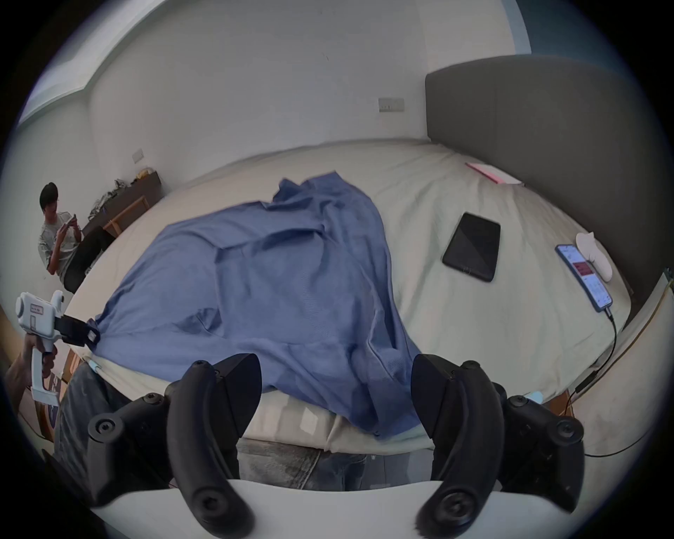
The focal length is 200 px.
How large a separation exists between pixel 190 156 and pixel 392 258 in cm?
175.2

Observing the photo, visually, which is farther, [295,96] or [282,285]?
[295,96]

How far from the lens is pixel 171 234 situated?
0.435m

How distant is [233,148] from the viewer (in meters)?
1.155

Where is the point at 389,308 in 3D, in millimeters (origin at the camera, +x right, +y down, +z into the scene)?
(51, 38, 189)

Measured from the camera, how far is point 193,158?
1.152m

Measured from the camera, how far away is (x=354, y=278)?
0.702 feet

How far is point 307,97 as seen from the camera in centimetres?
96.2

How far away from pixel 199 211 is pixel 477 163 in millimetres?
1076

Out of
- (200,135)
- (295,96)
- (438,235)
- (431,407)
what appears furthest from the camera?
(200,135)

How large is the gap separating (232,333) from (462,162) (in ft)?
2.968

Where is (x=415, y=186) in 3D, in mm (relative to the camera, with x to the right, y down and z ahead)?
(195, -207, 441)

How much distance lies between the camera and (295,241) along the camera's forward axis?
283mm

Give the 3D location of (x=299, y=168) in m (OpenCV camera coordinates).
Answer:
(-0.144, -0.389, 0.694)

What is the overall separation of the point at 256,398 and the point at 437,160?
2.770 ft

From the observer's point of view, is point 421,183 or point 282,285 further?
point 421,183

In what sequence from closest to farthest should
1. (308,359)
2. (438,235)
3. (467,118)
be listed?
(308,359)
(438,235)
(467,118)

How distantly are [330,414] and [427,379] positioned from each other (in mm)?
91

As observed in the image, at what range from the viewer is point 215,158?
1.183m

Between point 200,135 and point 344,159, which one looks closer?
point 344,159

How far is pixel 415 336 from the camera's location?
0.179 metres

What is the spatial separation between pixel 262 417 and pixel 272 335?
0.081 metres

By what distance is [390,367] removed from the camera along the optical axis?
0.504 ft
